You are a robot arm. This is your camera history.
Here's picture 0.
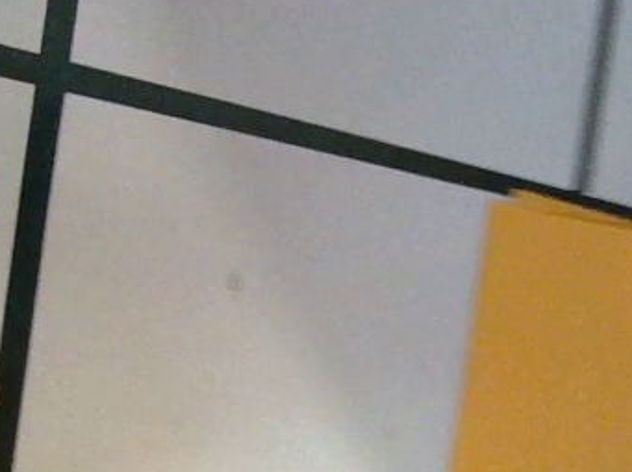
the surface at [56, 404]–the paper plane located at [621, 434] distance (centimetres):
11.7
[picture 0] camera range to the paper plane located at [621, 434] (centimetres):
15.5
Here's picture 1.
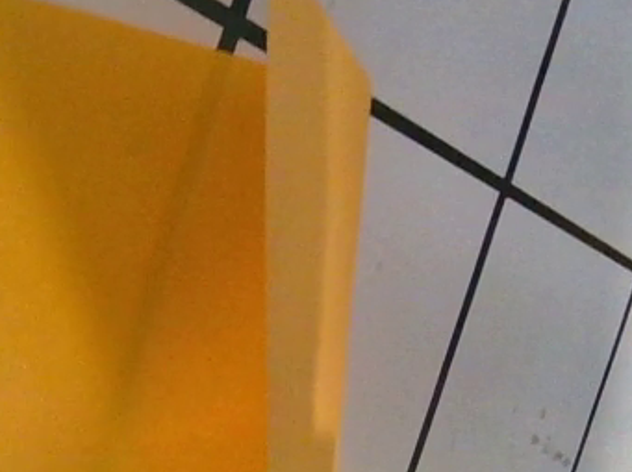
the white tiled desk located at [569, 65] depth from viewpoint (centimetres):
21.7
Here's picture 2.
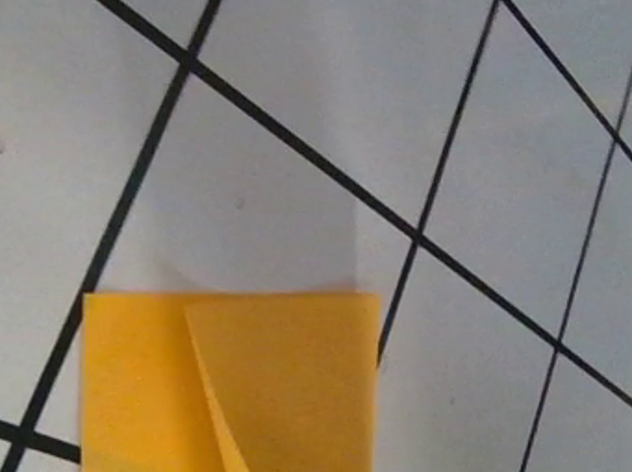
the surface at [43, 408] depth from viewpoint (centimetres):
16.0
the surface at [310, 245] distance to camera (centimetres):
21.6
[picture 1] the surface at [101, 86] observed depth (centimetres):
12.1
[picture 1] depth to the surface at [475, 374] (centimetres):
21.4
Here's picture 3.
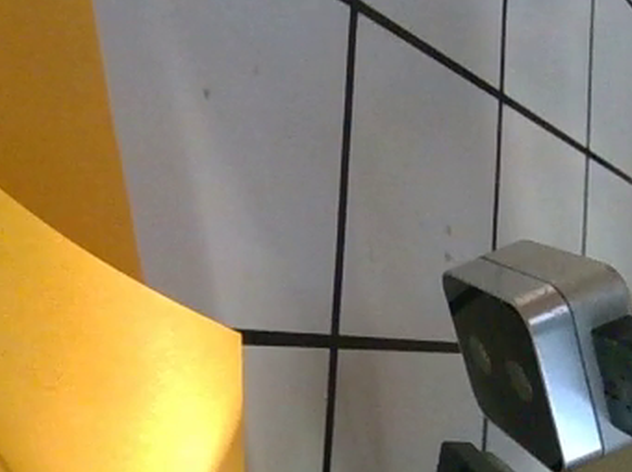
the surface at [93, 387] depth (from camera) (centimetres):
12.4
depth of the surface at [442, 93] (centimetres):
26.3
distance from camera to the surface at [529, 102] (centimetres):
32.2
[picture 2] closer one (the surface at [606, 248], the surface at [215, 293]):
surface at [215, 293]
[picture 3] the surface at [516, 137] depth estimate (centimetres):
31.1
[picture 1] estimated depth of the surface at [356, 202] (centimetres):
16.5
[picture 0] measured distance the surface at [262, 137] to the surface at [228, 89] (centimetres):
0.9
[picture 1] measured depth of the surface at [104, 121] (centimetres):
12.3
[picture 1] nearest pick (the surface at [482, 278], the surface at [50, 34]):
surface at [50, 34]
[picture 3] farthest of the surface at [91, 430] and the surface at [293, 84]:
surface at [293, 84]
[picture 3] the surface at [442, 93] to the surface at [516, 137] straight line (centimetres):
6.3
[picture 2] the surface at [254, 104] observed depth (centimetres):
20.3
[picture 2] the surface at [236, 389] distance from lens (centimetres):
19.7
